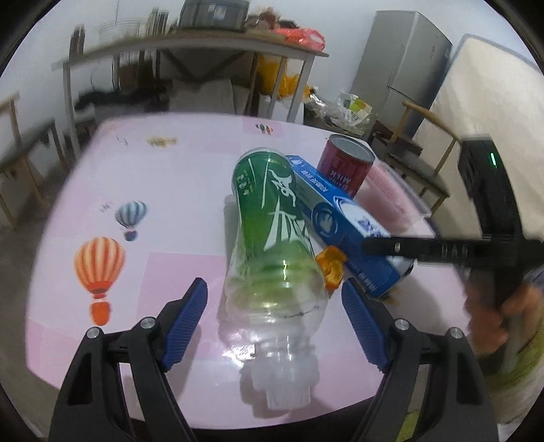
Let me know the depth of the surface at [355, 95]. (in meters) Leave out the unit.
1.644

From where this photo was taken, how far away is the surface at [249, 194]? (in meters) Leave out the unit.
0.174

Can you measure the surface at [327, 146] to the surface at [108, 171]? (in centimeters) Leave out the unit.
32.0

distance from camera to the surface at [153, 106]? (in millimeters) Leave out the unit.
819

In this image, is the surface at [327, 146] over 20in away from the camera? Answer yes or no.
No

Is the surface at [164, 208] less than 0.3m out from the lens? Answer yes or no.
Yes

